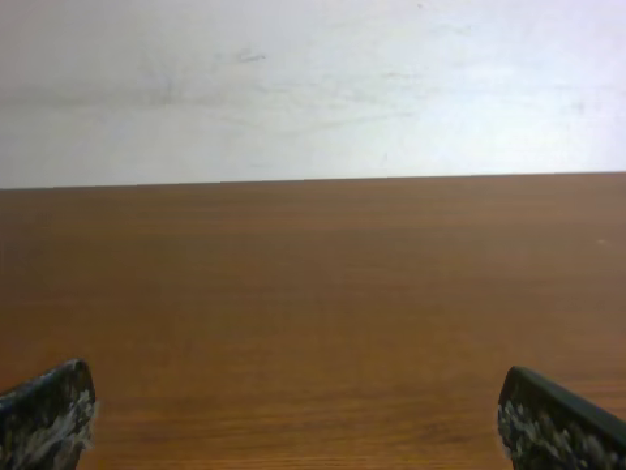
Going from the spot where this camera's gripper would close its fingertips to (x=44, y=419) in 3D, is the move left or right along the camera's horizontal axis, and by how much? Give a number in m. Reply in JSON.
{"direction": "left", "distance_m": 0.046}

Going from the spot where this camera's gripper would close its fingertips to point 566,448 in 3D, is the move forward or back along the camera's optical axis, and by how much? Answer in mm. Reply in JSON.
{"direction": "back", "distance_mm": 20}

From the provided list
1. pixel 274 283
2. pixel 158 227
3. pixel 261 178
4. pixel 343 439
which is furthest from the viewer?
pixel 261 178

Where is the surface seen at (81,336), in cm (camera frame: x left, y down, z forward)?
(19.5, 8.5, 35.1)

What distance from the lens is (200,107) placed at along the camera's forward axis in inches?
22.56

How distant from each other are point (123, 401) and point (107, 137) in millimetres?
418

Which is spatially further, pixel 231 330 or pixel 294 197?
pixel 294 197

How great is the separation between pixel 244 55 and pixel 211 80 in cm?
5.4

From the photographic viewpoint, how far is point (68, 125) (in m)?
0.577

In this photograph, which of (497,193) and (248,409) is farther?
(497,193)

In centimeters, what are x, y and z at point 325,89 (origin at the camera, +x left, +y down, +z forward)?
(-1.6, -19.5, 56.7)

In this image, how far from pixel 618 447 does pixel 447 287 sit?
1.150 ft

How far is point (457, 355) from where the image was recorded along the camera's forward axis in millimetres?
330

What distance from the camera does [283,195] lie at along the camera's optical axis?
0.584 metres

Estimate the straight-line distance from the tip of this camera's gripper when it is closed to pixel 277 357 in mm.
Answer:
244

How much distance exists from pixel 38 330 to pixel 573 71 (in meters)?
0.688

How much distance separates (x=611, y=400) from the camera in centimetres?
29.4

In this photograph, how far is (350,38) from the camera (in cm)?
53.7

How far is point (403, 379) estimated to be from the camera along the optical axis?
0.311 m

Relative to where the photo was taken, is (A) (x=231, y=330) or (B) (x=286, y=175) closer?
(A) (x=231, y=330)

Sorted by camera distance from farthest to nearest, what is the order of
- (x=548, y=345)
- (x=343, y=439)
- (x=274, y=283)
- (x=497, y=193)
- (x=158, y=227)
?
(x=497, y=193) > (x=158, y=227) > (x=274, y=283) > (x=548, y=345) > (x=343, y=439)

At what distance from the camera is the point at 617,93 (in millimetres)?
582

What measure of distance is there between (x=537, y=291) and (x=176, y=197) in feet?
1.486

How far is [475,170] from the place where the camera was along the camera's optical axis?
2.076ft

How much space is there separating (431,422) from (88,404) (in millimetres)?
243

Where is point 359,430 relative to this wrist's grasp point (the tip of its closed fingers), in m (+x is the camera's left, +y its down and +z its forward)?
(-0.033, 0.093, 0.180)

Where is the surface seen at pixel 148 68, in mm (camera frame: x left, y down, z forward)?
(215, -217, 545)
